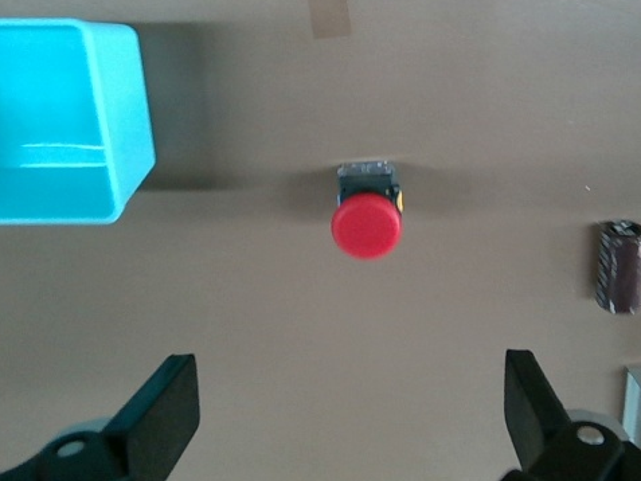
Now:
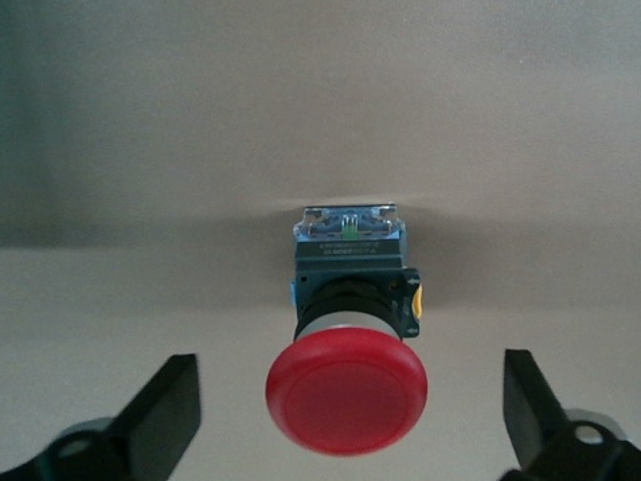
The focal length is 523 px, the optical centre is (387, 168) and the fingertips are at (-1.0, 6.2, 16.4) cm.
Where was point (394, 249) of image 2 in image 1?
[387, 177]
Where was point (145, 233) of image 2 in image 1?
[259, 178]
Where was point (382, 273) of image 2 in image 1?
[382, 186]
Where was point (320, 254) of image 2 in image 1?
[351, 180]
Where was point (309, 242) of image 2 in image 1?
[345, 176]
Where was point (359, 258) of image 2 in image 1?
[371, 180]
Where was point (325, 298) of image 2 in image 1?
[355, 193]
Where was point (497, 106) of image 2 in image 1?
[439, 107]
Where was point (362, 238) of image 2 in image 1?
[372, 173]
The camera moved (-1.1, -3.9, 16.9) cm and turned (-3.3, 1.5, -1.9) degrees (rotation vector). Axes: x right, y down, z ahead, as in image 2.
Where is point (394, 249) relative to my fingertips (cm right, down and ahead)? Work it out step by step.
Match in image 1: (387, 177)
Lens distortion: small
Without the rotation = (387, 177) rotated by (3.3, -1.5, 1.9) degrees = (374, 147)
Parallax in y = 147 - 249 = -102 px
Pixels from centre = 147 - 168 = -21 px
Depth = (focal length * move down - pixels from centre * move ahead) / parallax = (523 * (-3.9) - (-21) * 16.9) / (-102) = (-2039.7 - (-354.9)) / (-102) = -1684.8 / (-102) = 16.5 cm
Right of the camera = (x - centre x) * depth / focal length = (394 - 387) * 16.5 / 523 = 0.2 cm
Down from the camera = (y - centre y) * depth / focal length = (249 - 168) * 16.5 / 523 = 2.6 cm
From the fingertips = (right, down, depth) - fingertips = (0.2, 2.6, 16.5) - (-1.0, 6.2, 16.4) = (1.2, -3.6, 0.1) cm
If I closed now, would that point be between the fingertips? no
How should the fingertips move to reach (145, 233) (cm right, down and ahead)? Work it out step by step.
Match in image 1: (259, 178)
Lens distortion: small
Without the rotation = (259, 178) rotated by (3.3, -1.5, 1.9) degrees = (245, 143)
Parallax in x = 245 - 145 = 100 px
Pixels from centre = 245 - 387 = -142 px
Depth = (focal length * move right - pixels from centre * move ahead) / parallax = (523 * (-1.1) - (-142) * 16.9) / 100 = (-575.3 - (-2399.8)) / 100 = 1824.5 / 100 = 18.2 cm
Right of the camera = (x - centre x) * depth / focal length = (145 - 387) * 18.2 / 523 = -8.4 cm
Down from the camera = (y - centre y) * depth / focal length = (233 - 168) * 18.2 / 523 = 2.3 cm
From the fingertips = (right, down, depth) - fingertips = (-8.4, 2.3, 18.2) - (-1.0, 6.2, 16.4) = (-7.4, -3.9, 1.8) cm
If I closed now, would that point be between the fingertips? no
